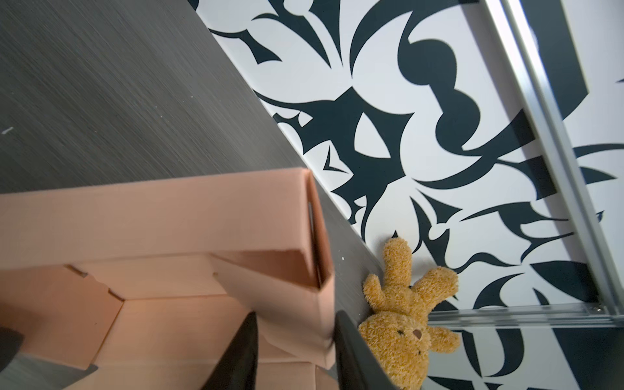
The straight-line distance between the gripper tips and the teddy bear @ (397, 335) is 439 millimetres.
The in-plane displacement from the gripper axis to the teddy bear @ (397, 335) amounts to 200 millimetres to the right and 333 millimetres down.
